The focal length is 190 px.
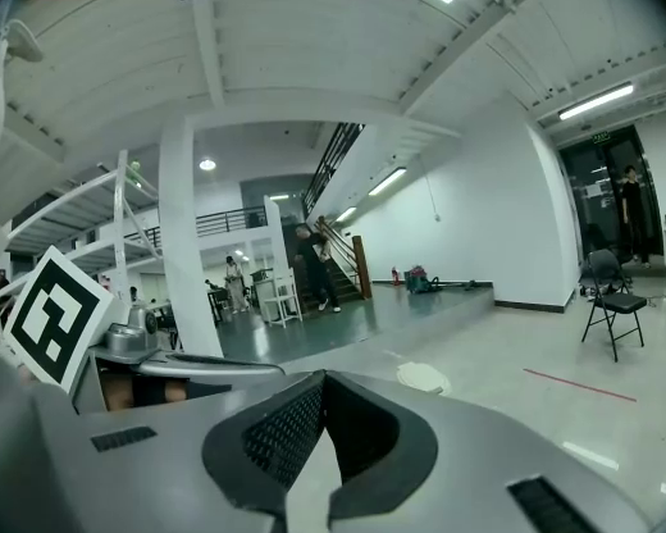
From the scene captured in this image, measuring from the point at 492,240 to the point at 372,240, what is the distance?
11.168 ft

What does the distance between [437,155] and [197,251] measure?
3798 mm

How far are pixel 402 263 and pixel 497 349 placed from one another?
3166mm

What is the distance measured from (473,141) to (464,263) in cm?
193.0

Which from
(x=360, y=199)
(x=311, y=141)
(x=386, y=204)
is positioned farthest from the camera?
(x=311, y=141)

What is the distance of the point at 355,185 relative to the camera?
4165 mm

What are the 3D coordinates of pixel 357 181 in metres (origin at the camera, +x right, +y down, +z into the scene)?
(0.535, -1.822, 3.954)

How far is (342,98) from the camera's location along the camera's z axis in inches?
65.08

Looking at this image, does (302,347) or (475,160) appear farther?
(475,160)

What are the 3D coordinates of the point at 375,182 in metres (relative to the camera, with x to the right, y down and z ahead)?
(1.019, -1.999, 4.375)

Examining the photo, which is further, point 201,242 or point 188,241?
point 201,242

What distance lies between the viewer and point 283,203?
7187 mm

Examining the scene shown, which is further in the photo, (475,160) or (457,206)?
(457,206)

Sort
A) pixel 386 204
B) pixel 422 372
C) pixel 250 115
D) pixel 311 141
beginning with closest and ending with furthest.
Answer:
pixel 422 372
pixel 250 115
pixel 386 204
pixel 311 141

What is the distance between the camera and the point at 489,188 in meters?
2.252

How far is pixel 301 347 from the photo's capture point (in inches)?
69.98

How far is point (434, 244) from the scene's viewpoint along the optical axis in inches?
135.73

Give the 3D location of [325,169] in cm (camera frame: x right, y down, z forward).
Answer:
(-17.4, -250.8, 474.4)

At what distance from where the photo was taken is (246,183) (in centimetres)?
657.0

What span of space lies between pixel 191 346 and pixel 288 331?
4.541 ft

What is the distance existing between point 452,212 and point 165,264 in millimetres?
3819

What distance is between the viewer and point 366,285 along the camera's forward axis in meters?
3.726

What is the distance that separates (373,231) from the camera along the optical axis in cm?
540.1
